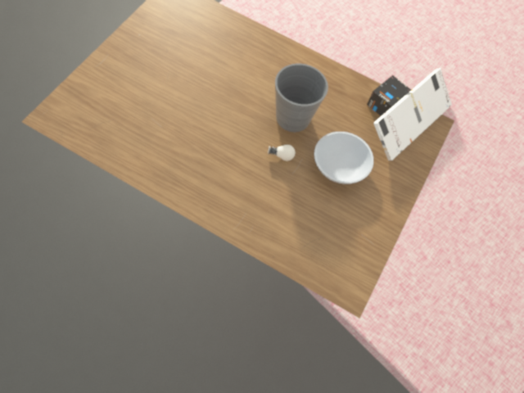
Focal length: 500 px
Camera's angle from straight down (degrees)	27
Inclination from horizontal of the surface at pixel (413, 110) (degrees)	44
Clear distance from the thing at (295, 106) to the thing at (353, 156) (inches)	1.4
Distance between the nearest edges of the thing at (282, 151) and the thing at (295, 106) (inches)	1.4
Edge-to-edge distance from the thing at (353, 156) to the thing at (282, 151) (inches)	1.2
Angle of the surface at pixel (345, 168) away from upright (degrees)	90
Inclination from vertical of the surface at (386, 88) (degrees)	90
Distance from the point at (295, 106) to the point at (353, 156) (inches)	5.4
